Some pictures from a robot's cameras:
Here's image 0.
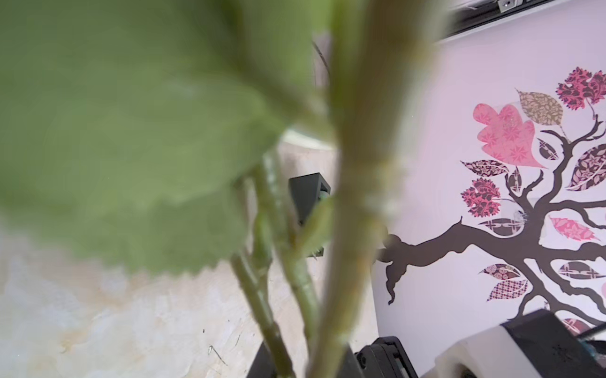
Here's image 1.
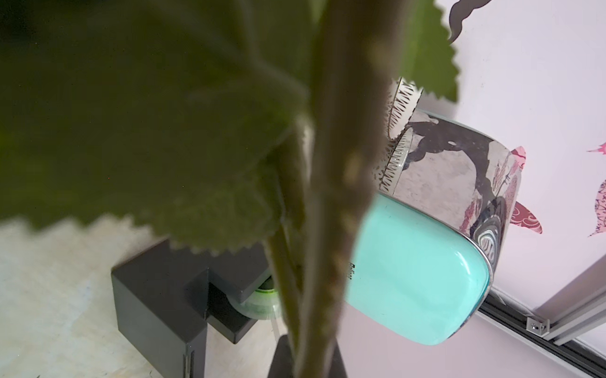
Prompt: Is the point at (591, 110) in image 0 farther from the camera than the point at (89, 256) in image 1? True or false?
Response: true

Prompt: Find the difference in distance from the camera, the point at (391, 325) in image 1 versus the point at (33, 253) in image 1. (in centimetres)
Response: 31.6 cm

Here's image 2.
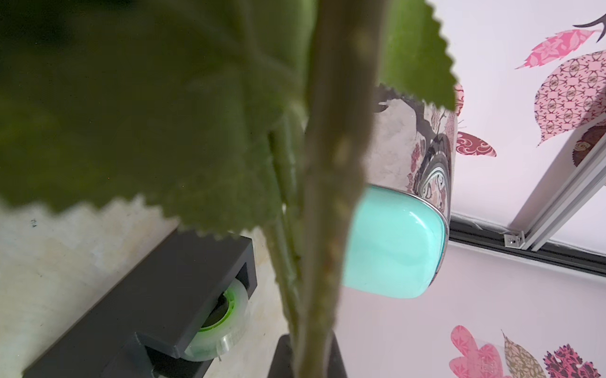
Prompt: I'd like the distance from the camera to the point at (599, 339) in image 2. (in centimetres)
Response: 62.0 cm

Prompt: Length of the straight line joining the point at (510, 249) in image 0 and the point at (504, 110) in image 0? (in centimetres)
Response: 29.8 cm

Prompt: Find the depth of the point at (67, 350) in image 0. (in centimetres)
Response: 22.4 cm

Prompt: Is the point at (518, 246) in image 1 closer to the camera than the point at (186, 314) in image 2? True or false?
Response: false

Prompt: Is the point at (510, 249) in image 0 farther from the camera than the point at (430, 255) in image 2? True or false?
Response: true

